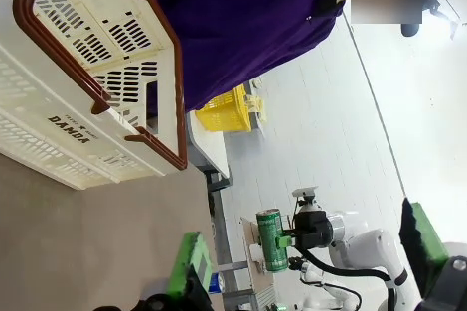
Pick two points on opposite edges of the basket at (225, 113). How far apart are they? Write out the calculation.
Real size ≈ 21.1 cm
Opposite edges: (197, 116), (247, 107)
Size in pixels = √((247 − 197)² + (116 − 107)²) = 51 px
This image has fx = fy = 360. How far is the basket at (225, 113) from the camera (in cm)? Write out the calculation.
Depth = focal length × real size ÷ size in pixels = 360 × 21.1 ÷ 51 = 148.9 cm
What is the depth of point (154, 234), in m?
0.81
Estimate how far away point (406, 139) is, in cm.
446.0
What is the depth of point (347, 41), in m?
5.07
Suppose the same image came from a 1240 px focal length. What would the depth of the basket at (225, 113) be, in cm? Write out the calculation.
Depth = focal length × real size ÷ size in pixels = 1240 × 21.1 ÷ 51 = 513.0 cm
